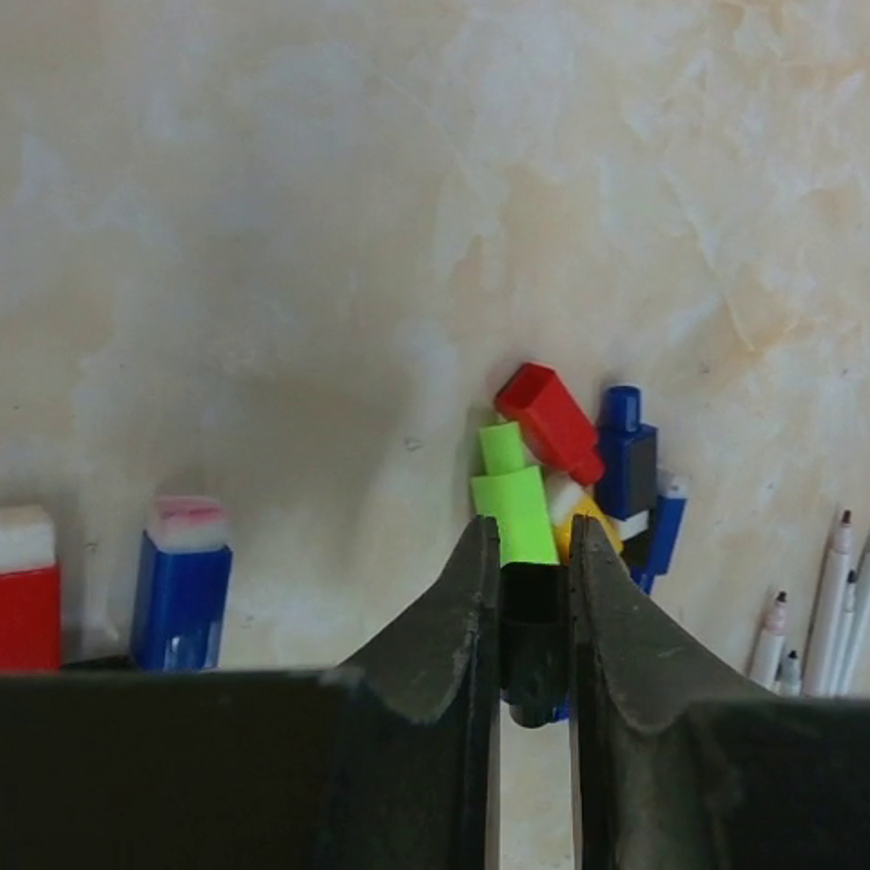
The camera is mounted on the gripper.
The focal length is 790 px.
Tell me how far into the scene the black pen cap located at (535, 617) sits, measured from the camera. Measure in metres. 0.13m.
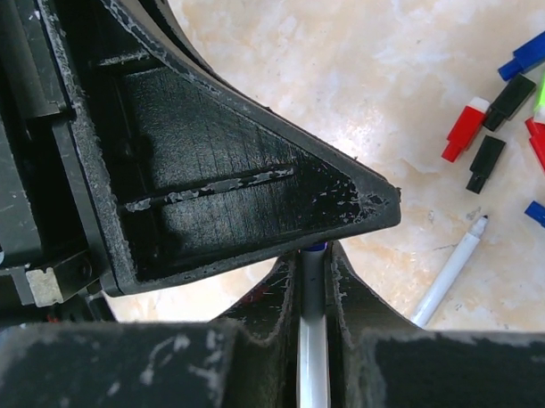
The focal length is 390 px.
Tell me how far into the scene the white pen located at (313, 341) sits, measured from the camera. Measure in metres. 0.12m.
